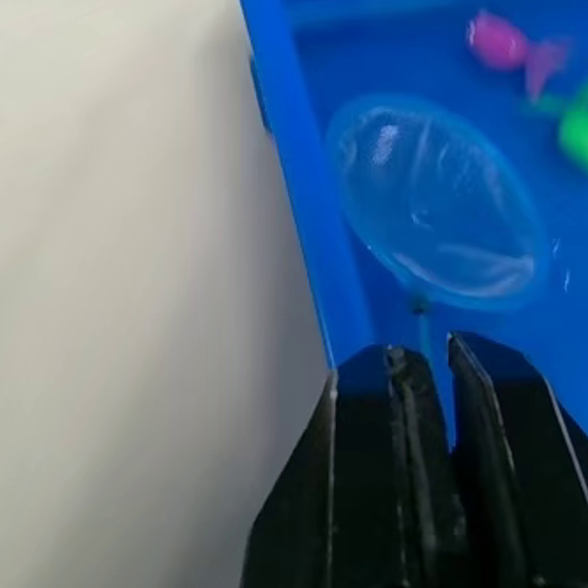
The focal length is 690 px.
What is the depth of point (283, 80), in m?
0.151
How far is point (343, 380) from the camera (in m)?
0.078
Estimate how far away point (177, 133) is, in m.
0.251
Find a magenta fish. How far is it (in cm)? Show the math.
Pixel: (500, 45)
Edge pixels: (476, 16), (553, 73)
Apparent size = sqrt((553 - 476)**2 + (73 - 16)**2) = 96 px
Real size ~ 3.3 cm
Distance = focal length * real size / apparent size = 690 * 3.3 / 96 = 23.7 cm
